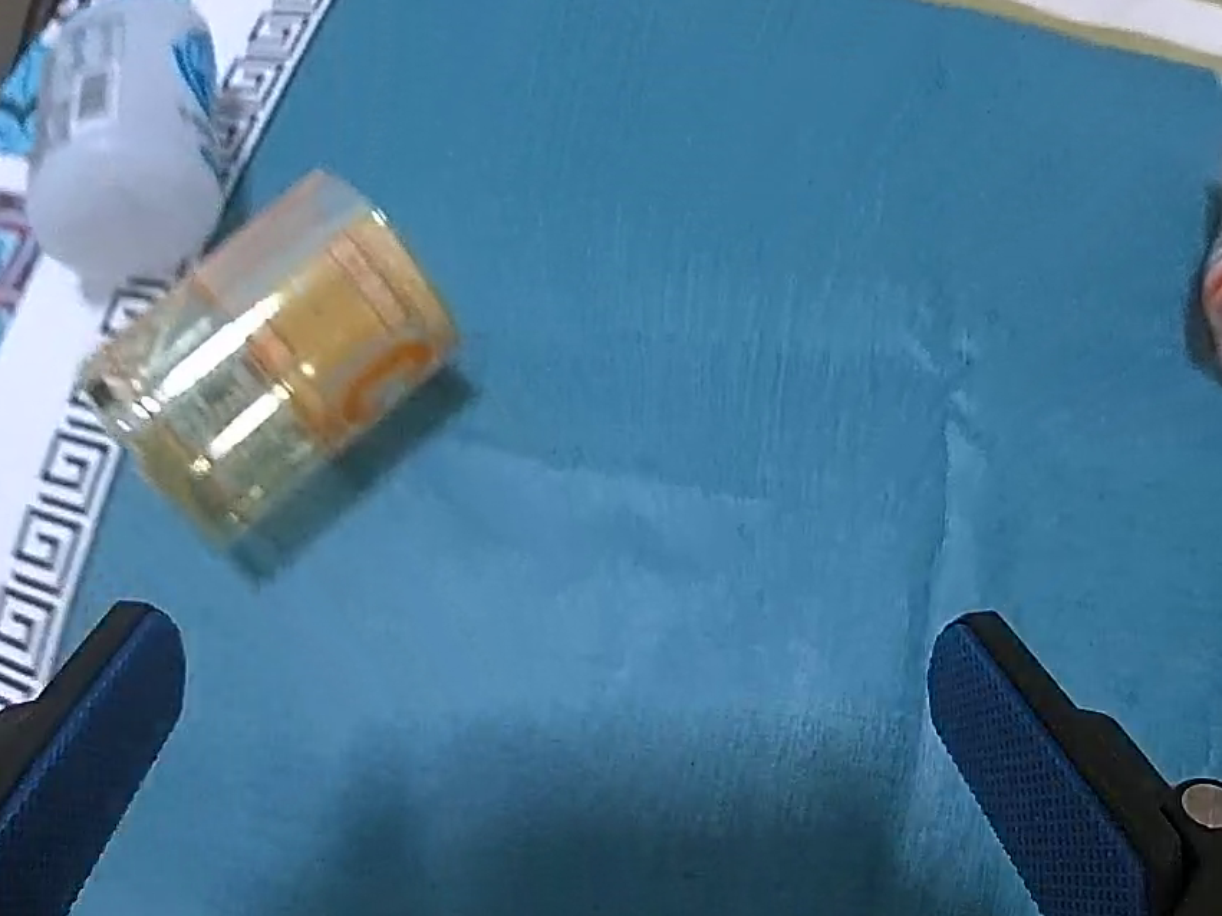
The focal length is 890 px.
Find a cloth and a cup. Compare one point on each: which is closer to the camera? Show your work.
Cloth: pixel (711, 340), depth ≈ 24.6 cm
Cup: pixel (272, 376), depth ≈ 18.6 cm
Compare the depths: 18.6 < 24.6
Closer: cup
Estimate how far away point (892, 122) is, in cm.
28.1
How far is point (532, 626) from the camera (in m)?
0.212
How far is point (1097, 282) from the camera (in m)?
0.252
